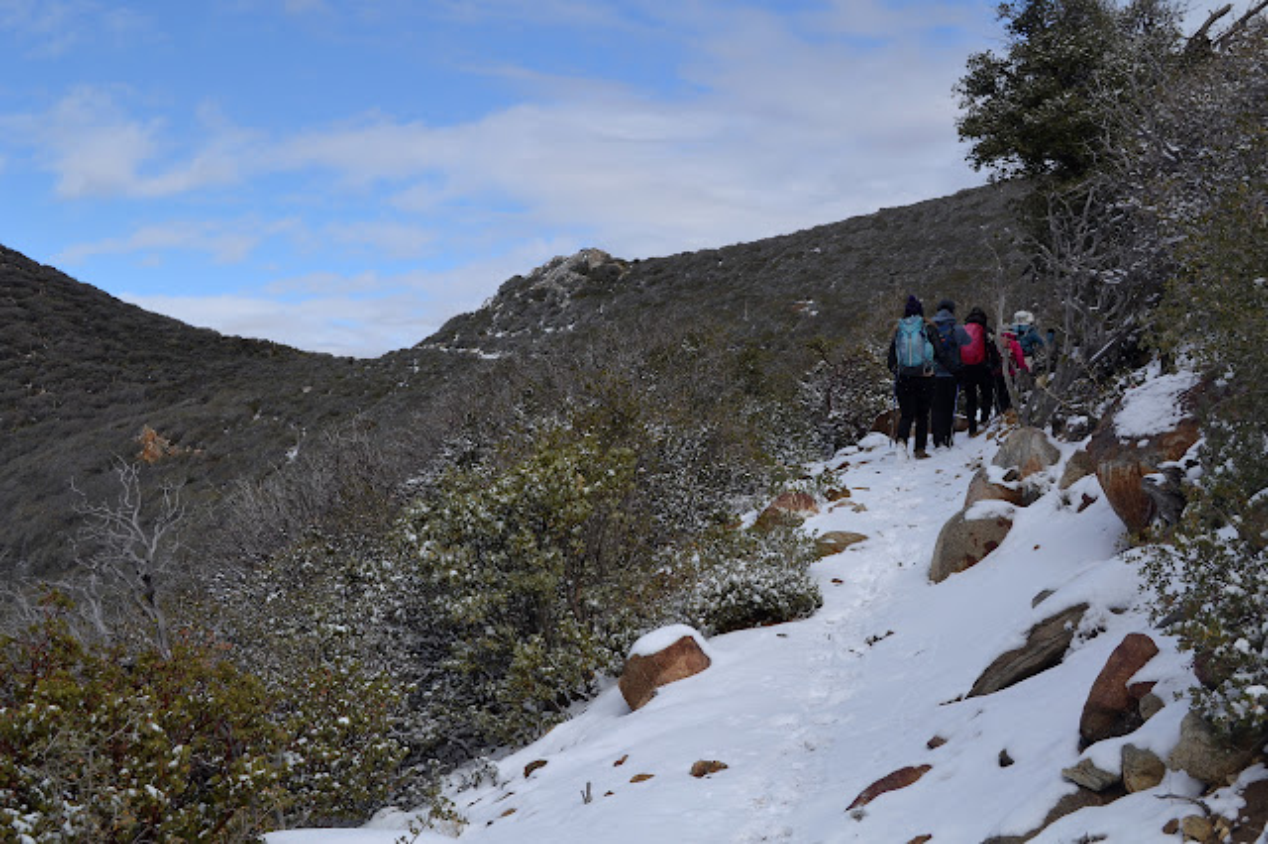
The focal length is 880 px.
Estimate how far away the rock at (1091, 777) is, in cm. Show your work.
Edge pixels: (1062, 771), (1121, 782)
True span ≈ 24.7 cm
Apparent span = sqrt((1121 - 1062)^2 + (782 - 771)^2) = 60 px
Depth = focal length * true span / apparent span = 880 * 24.7 / 60 = 362.3 cm
